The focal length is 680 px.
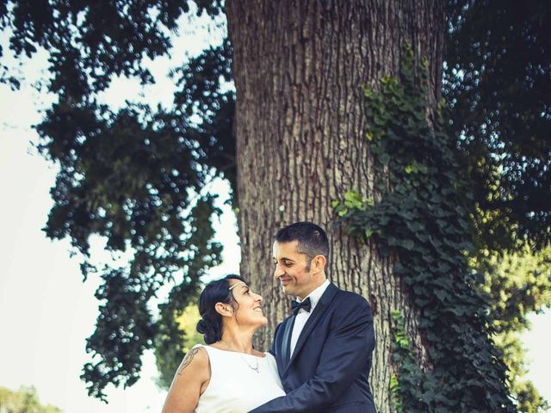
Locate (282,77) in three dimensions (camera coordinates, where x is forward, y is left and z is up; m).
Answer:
(6.86, -0.07, 1.31)

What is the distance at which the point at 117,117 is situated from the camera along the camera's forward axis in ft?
33.7

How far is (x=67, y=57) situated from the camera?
10.0 m

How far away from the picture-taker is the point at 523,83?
930 centimetres

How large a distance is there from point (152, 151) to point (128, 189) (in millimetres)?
650

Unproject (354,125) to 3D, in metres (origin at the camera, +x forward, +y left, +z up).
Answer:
(6.52, -0.75, 0.78)

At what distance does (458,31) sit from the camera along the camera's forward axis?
10211 millimetres

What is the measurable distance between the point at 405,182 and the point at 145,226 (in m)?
5.23

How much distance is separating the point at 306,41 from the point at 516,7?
12.1 feet

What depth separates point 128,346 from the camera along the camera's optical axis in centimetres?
1032

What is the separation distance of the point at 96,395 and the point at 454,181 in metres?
6.33

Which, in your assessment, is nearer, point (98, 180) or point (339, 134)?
point (339, 134)

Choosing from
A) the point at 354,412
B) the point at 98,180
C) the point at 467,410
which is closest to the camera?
the point at 354,412

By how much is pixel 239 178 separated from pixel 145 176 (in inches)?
123

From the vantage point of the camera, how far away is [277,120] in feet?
22.2

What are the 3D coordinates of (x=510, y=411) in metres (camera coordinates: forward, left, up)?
(5.90, -2.04, -1.78)

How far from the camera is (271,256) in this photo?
6387 millimetres

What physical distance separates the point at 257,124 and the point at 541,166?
15.9 feet

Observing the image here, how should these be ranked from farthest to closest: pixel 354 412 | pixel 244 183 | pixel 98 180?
pixel 98 180 → pixel 244 183 → pixel 354 412

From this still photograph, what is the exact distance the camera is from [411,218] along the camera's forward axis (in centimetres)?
616

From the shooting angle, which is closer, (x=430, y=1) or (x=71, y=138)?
(x=430, y=1)

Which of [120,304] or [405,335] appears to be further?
[120,304]

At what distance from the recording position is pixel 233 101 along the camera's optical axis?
10.3 metres
